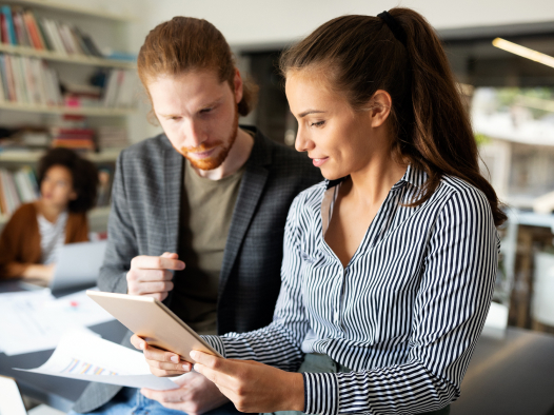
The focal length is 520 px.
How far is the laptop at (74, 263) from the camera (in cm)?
214.3
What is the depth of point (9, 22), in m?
3.52
